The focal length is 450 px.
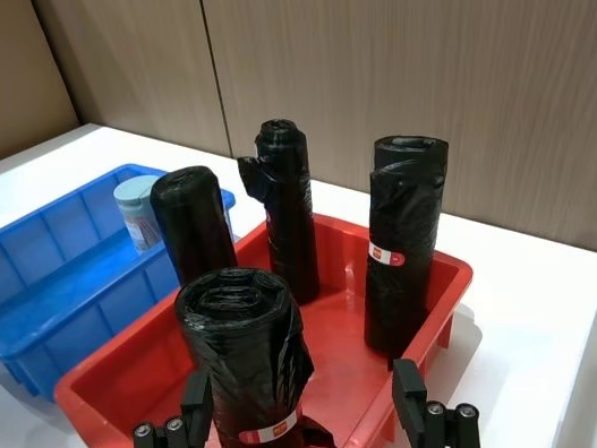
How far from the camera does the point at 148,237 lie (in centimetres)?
44.8

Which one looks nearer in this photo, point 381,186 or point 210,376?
point 210,376

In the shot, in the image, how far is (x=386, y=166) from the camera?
274 millimetres

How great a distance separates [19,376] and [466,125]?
0.445 metres

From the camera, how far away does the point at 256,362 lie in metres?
0.176

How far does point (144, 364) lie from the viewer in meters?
0.307

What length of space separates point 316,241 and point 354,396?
0.138m

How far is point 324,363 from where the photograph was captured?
0.345 meters

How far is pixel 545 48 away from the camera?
372 millimetres

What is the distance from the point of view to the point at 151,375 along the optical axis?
1.029 ft

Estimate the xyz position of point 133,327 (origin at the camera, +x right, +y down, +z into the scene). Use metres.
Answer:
(-0.113, 0.071, 0.300)

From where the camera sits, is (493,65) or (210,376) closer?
(210,376)

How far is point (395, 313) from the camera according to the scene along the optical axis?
31.7cm

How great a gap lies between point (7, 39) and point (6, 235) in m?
0.477

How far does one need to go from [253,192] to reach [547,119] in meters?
0.269

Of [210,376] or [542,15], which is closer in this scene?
[210,376]

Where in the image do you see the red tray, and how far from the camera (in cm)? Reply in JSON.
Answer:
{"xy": [333, 358], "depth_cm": 34.8}

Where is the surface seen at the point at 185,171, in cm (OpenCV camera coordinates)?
(-6.9, -3.2, 27.3)
